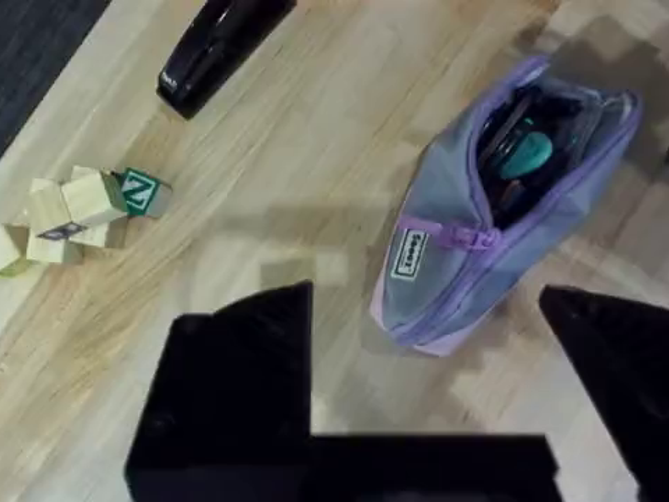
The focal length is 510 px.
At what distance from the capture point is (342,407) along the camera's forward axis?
0.39m

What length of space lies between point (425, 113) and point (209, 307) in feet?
0.76

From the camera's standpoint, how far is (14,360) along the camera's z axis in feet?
1.31

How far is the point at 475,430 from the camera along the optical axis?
39.2 centimetres

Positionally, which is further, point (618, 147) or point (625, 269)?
point (625, 269)

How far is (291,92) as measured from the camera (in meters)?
0.41

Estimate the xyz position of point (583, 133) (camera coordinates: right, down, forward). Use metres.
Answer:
(0.174, -0.083, 0.365)

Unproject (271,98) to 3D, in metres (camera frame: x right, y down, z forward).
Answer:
(-0.052, -0.125, 0.415)

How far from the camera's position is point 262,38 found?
418 millimetres

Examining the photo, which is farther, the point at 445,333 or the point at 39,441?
the point at 39,441

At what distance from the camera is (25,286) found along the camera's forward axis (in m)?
0.41

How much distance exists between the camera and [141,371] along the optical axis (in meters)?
0.40

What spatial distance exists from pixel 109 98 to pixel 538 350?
0.40 meters

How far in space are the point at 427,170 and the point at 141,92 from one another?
24.5cm

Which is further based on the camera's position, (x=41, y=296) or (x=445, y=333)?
(x=41, y=296)

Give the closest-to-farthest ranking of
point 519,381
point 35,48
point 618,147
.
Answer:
point 618,147, point 519,381, point 35,48

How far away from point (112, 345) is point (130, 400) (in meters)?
0.05

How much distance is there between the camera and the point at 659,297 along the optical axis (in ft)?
1.31

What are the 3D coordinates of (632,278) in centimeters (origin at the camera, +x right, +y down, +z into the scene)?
(22.8, 2.1, 40.0)

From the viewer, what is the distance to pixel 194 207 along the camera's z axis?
0.41m

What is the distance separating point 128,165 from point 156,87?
0.226ft

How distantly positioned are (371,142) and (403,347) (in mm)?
165

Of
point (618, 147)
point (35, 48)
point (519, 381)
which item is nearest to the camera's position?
point (618, 147)
